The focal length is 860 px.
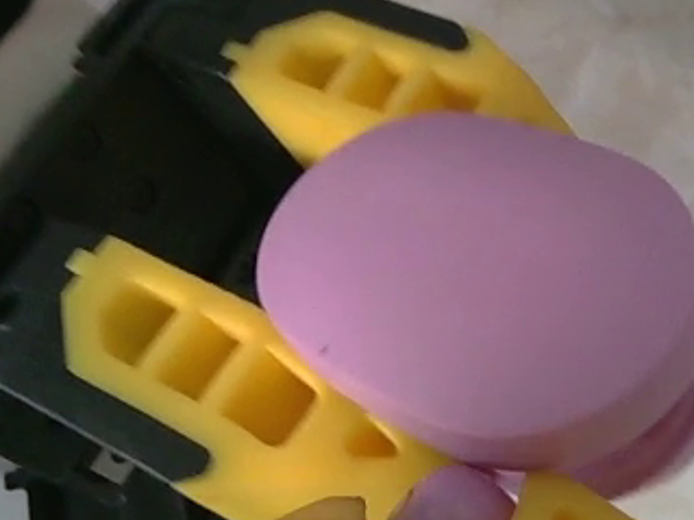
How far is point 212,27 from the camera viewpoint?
14.8cm

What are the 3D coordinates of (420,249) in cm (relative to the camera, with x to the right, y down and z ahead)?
(0.9, -0.1, 10.1)

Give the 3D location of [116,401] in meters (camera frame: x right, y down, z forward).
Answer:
(-0.030, 0.019, 0.118)

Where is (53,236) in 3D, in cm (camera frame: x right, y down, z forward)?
(-4.5, -0.4, 13.7)

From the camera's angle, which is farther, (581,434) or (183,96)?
(183,96)

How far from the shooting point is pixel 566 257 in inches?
3.73

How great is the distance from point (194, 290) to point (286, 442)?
26mm

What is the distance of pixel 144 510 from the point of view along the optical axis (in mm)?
402

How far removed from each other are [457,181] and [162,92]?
2.92 inches

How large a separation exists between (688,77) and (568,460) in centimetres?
33.5

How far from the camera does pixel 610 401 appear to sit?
9.0 cm

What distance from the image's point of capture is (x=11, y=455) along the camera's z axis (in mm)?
156

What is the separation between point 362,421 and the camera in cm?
11.0

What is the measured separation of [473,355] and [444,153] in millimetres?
28

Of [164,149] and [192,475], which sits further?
[164,149]

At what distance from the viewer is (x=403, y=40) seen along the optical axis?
13.6 centimetres

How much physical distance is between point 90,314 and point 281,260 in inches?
1.21

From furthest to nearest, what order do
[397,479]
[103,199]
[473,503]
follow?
[103,199] > [397,479] > [473,503]

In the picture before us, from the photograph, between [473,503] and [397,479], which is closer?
[473,503]

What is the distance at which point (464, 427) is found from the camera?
0.303ft

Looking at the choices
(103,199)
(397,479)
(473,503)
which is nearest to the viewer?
(473,503)

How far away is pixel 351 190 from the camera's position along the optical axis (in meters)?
0.112

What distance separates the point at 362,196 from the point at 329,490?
0.121 ft
